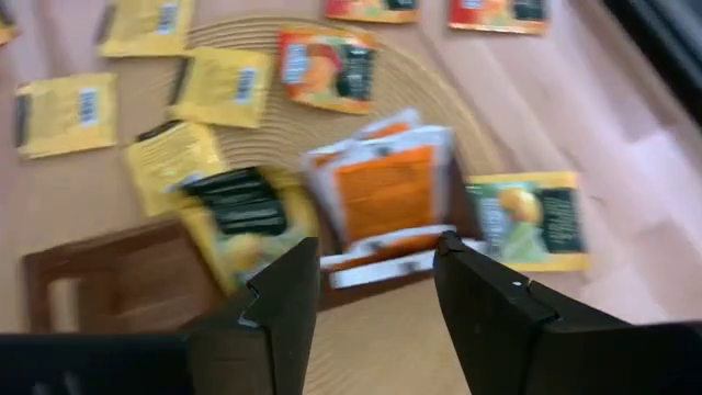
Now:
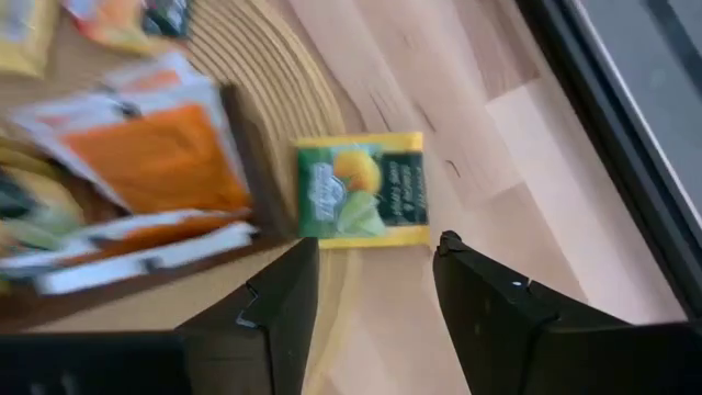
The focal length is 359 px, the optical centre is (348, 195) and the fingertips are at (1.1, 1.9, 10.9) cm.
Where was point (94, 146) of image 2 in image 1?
[349, 178]
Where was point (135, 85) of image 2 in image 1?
[377, 133]
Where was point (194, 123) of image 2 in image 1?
[424, 159]
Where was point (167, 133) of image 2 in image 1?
[402, 167]
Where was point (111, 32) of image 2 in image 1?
[314, 95]
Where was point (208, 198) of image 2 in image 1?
[412, 221]
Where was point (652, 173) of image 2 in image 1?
out of view
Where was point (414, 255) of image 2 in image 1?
[571, 280]
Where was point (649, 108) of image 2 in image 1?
out of view
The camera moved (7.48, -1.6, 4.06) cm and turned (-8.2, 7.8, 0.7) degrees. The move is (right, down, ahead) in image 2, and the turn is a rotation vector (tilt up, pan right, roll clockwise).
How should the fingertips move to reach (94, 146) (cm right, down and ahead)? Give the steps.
In image 1: (349, 178)
Lens distortion: small
Without the rotation = (349, 178) rotated by (8.2, -7.8, -0.7) degrees = (299, 126)
Parallax in x = 299 - 94 = 205 px
Pixels from centre = 299 - 348 = -49 px
Depth = (focal length · move right - pixels from centre · move ahead) / parallax = (359 · 7.48 - (-49) · 4.06) / 205 = (2685.32 - (-198.94)) / 205 = 2884.26 / 205 = 14.1 cm
Right of the camera = (x - centre x) · depth / focal length = (94 - 348) · 14.1 / 359 = -10.0 cm
Down from the camera = (y - centre y) · depth / focal length = (146 - 195) · 14.1 / 359 = -1.9 cm
Offset = (right, down, depth) - fingertips = (-10.0, -1.9, 14.1) - (1.1, 1.9, 10.9) = (-11.1, -3.8, 3.2) cm
Would closing now pinch that exact spot? no
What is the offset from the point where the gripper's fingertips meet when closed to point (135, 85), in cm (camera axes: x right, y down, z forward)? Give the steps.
In image 1: (377, 133)
Lens distortion: small
Without the rotation = (377, 133) rotated by (8.2, -7.8, -0.7) degrees = (327, 78)
Parallax in x = 327 - 135 = 192 px
Pixels from centre = 327 - 348 = -21 px
Depth = (focal length · move right - pixels from centre · move ahead) / parallax = (359 · 7.48 - (-21) · 4.06) / 192 = (2685.32 - (-85.26)) / 192 = 2770.58 / 192 = 14.4 cm
Right of the camera = (x - centre x) · depth / focal length = (135 - 348) · 14.4 / 359 = -8.5 cm
Down from the camera = (y - centre y) · depth / focal length = (85 - 195) · 14.4 / 359 = -4.4 cm
Offset = (right, down, depth) - fingertips = (-8.5, -4.4, 14.4) - (1.1, 1.9, 10.9) = (-9.6, -6.3, 3.5) cm
Would closing now pinch that exact spot? no
